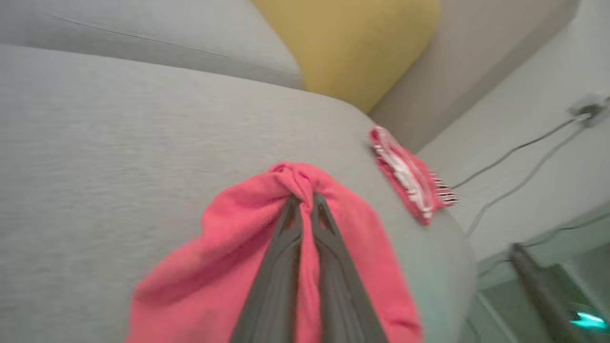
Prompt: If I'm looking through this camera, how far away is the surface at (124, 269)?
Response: 141 mm

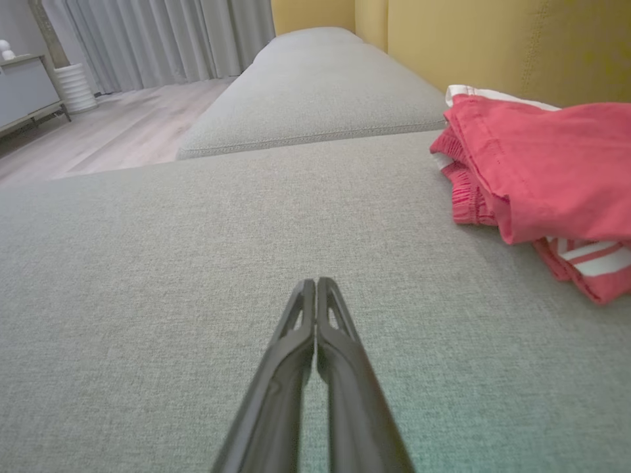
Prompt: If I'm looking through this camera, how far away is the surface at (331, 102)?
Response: 631 mm

